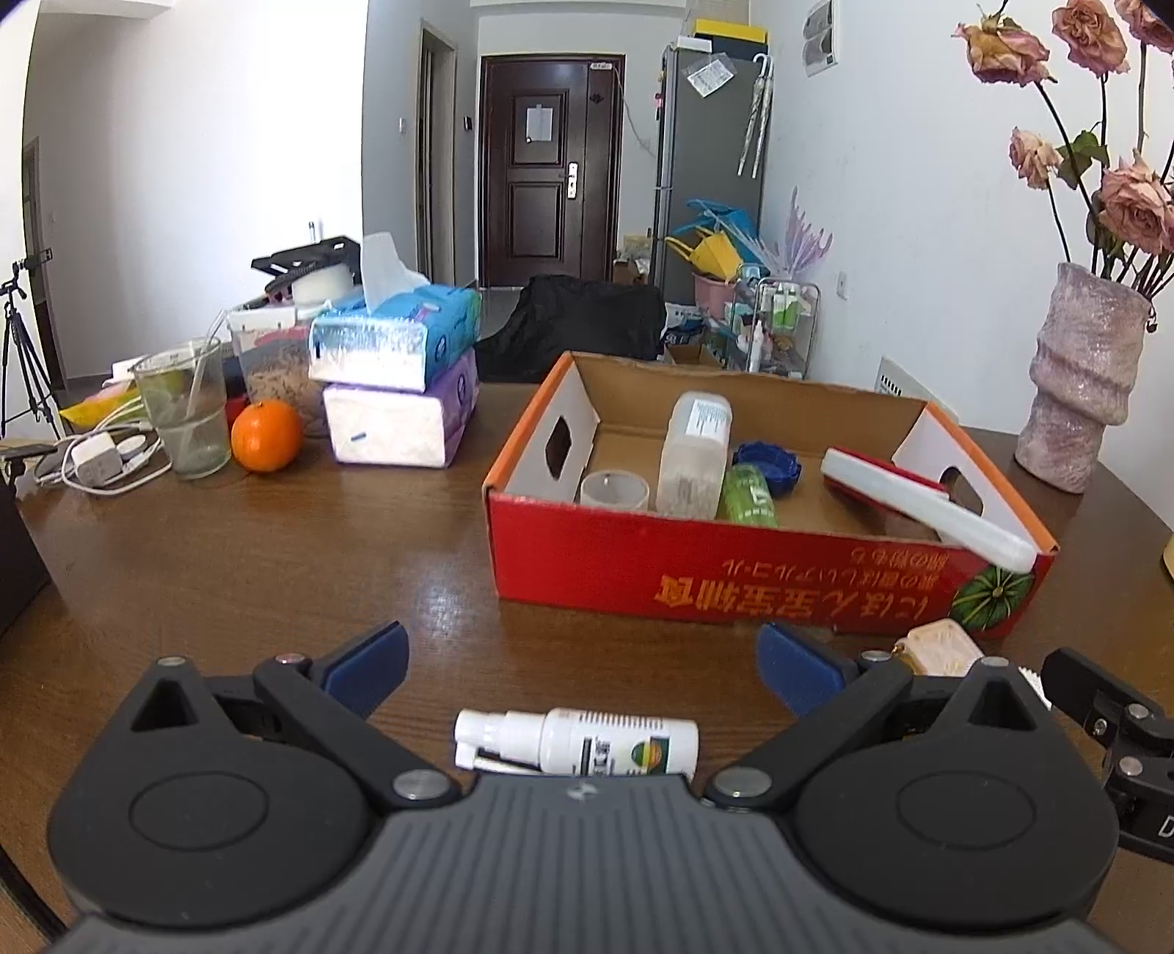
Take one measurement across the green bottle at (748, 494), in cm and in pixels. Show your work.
Actual span ~ 3.3 cm
Edge pixels: (722, 490), (772, 498)
Span in pixels = sqrt((772 - 722)**2 + (498 - 490)**2) = 51 px
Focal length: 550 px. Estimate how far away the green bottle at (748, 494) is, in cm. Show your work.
Depth = focal length * actual span / span in pixels = 550 * 3.3 / 51 = 35.6 cm
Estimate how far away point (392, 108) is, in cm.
226.7
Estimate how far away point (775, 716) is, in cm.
23.1
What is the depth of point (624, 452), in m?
0.445
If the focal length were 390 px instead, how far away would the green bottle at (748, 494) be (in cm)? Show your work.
Depth = focal length * actual span / span in pixels = 390 * 3.3 / 51 = 25.2 cm
